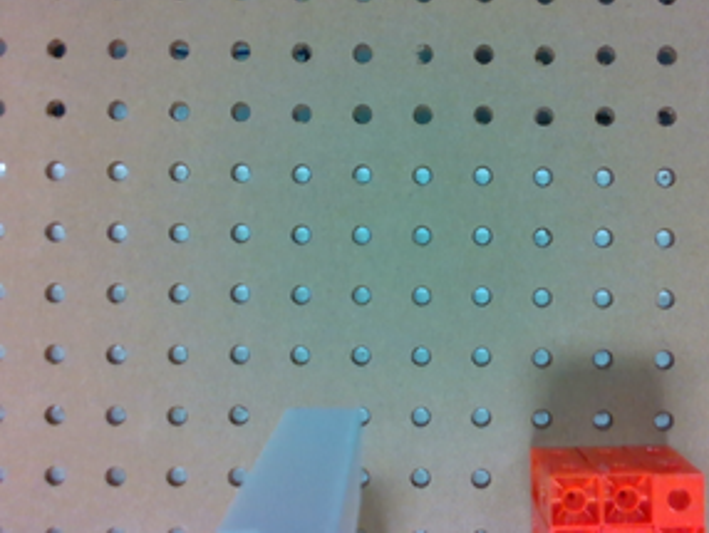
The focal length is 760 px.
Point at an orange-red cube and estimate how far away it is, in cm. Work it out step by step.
Position in the image: (616, 494)
Edge pixels: (534, 489), (705, 489)
Size in the image = 705 - 534 = 171 px
Real size ≈ 6.3 cm
Distance from the camera = focal length · real size / size in the image = 760 · 6.3 / 171 = 28.0 cm
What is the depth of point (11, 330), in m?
0.320
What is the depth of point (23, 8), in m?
0.319
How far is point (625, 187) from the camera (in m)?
0.320
